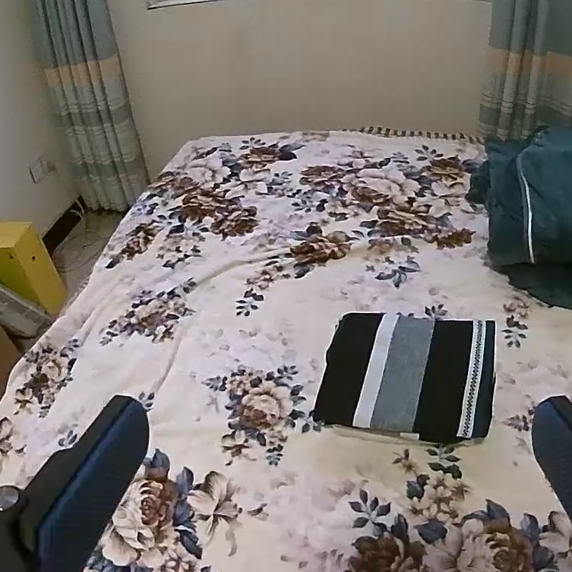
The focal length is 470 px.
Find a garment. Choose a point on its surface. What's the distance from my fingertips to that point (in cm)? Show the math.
Where the fingertips would meet: pixel (338, 382), depth ≈ 13.1 cm
Garment: pixel (399, 374), depth ≈ 75.0 cm
Ahead = object depth - fingertip depth = 75.0 - 13.1 = 61.9 cm
Right of the fingertips ≈ 10.1 cm
Down from the fingertips ≈ 15.3 cm
Distance = sqrt(ahead^2 + right^2 + down^2) = sqrt(61.9^2 + 10.1^2 + 15.3^2) = 64.6 cm
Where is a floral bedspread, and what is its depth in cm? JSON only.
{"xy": [281, 563], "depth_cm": 59.3}
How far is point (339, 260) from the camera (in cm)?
111.6
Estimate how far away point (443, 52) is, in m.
1.547
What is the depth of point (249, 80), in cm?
175.6
